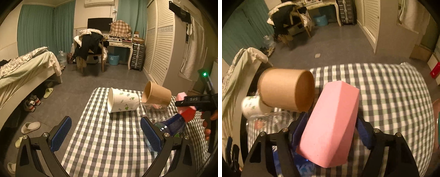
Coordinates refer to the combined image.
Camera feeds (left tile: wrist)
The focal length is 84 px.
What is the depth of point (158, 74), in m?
1.229
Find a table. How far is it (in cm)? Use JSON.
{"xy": [102, 143], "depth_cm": 16.9}
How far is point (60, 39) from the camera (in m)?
2.304
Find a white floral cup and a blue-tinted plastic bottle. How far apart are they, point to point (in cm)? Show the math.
White floral cup: pixel (122, 102), depth ≈ 21.3 cm
Blue-tinted plastic bottle: pixel (173, 125), depth ≈ 12.8 cm
Offset across the image ≈ 11.3 cm
Depth offset = 21.3 - 12.8 = 8.5 cm
Straight-line distance = sqrt(offset across the image^2 + depth offset^2) = sqrt(11.3^2 + 8.5^2) = 14.1 cm
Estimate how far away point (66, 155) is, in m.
0.132
